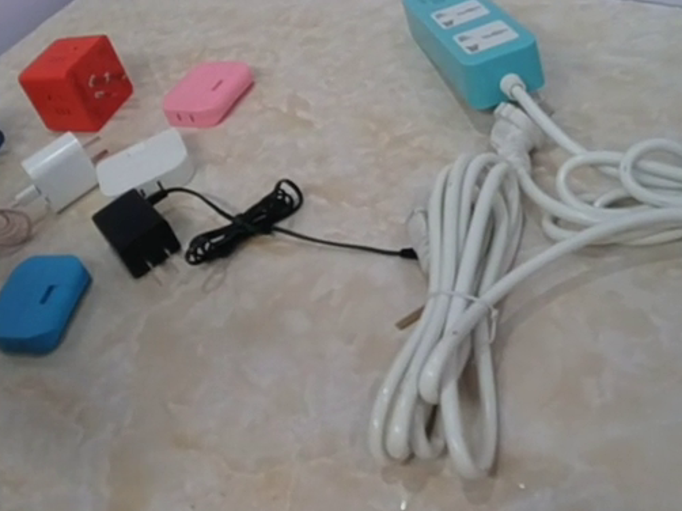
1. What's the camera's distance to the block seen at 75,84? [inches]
19.8 inches or so.
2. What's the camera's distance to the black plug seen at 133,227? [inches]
15.9 inches or so.
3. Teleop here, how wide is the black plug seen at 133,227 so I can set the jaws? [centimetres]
Roughly 3.5 centimetres.
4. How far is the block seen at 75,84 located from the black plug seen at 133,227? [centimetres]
Roughly 18.1 centimetres.
